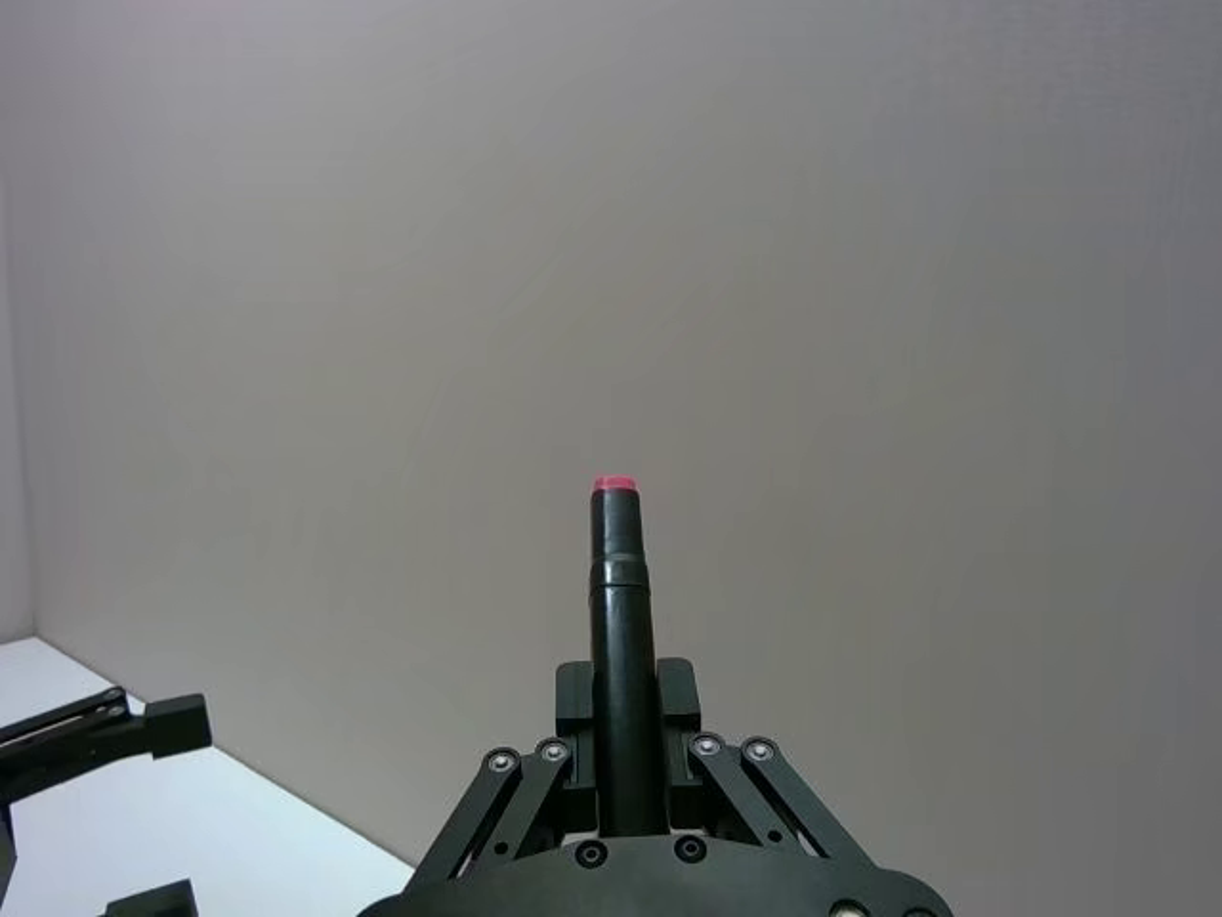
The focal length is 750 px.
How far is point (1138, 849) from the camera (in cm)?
24.2
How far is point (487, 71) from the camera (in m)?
0.354
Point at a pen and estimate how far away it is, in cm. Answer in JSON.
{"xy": [615, 610], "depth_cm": 15.8}
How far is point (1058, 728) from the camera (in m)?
0.251
